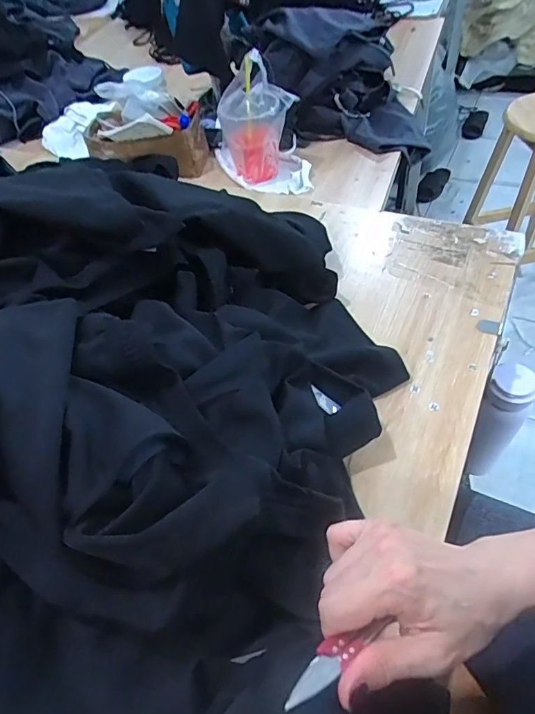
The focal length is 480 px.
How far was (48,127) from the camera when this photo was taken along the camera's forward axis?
3.782 feet

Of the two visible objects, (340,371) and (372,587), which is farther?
(340,371)

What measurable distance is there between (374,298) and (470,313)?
4.96 inches

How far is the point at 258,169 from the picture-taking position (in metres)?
0.944

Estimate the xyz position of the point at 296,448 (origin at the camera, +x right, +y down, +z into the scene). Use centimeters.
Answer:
(2.7, 8.5, 44.2)

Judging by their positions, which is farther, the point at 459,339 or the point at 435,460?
the point at 459,339

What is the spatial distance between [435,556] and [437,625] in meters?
0.041

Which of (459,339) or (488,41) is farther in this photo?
(488,41)

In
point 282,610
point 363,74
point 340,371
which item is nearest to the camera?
point 282,610

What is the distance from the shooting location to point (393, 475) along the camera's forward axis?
0.510 m

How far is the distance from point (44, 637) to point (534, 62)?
268.9 centimetres

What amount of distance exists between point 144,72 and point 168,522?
1.066 metres

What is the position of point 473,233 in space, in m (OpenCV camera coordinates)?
(0.310, -0.184, 0.730)

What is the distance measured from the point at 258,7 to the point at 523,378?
3.163ft

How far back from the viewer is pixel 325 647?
0.258m

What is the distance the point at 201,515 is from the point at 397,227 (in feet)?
1.939

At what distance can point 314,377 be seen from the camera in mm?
547

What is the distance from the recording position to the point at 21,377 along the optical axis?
36.1 cm

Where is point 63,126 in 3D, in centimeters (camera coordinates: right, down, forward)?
(-48.4, -54.5, 115.3)

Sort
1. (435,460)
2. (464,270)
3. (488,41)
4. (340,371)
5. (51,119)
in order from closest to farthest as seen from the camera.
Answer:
(435,460) < (340,371) < (464,270) < (51,119) < (488,41)

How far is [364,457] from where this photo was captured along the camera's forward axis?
524mm

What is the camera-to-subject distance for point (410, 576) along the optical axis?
0.849 ft

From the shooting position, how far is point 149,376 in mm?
391
